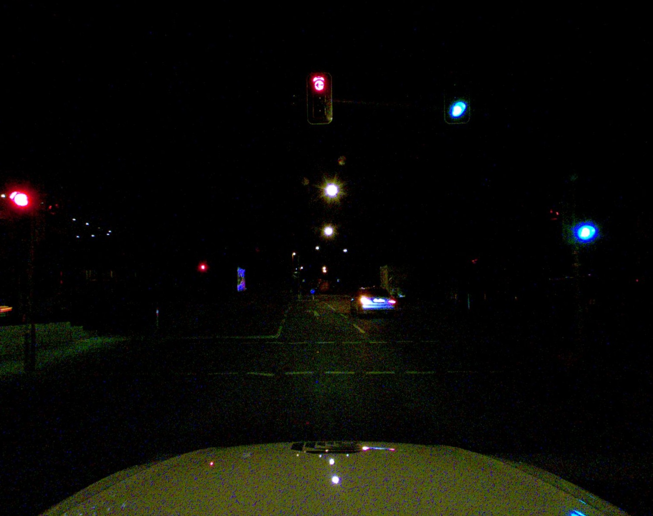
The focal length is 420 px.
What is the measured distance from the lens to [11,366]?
25.1 feet

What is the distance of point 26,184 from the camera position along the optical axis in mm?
9211

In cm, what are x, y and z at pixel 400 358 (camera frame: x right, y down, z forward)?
(154, 204, 861)

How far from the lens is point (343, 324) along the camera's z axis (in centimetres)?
1654

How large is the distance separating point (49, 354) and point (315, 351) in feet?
19.1

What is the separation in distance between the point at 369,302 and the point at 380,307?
0.56m

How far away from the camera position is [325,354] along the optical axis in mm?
9289

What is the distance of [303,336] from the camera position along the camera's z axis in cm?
1268

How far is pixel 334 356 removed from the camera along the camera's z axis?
900cm

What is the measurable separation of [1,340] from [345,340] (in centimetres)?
795

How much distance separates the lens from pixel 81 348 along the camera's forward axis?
385 inches

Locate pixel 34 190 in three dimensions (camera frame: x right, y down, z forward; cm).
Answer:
(-645, -148, 938)

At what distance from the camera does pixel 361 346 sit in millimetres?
10428

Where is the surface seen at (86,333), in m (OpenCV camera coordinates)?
(-6.68, 2.09, 11.61)

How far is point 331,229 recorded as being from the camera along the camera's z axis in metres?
49.1
